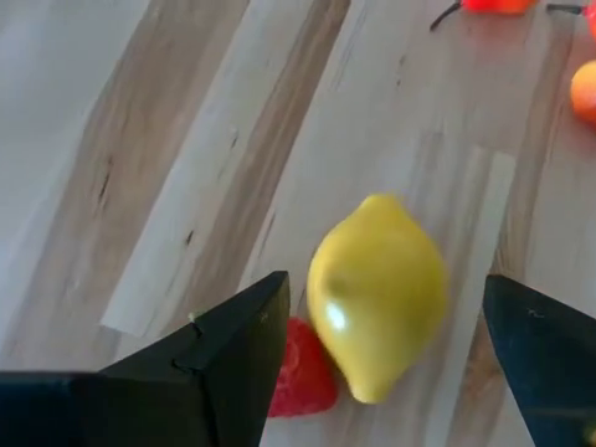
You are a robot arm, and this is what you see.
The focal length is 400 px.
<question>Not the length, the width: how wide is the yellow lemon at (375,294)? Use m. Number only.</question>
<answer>0.04</answer>
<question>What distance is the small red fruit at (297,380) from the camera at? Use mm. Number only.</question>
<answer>120</answer>
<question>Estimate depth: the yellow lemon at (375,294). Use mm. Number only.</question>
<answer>110</answer>
